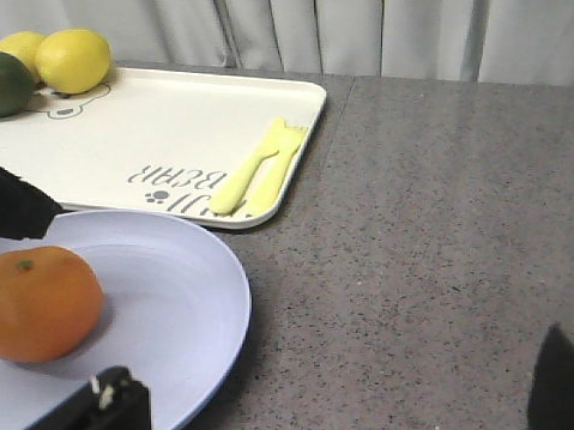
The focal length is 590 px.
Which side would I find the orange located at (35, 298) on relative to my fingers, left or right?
Left, that's it.
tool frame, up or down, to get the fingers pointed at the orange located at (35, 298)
Go down.
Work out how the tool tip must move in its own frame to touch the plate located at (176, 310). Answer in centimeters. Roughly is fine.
It's 10 centimeters left, 11 centimeters down and 26 centimeters forward in the gripper's frame.
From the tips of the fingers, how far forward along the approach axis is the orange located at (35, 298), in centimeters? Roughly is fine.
Roughly 20 centimeters ahead of the tips.
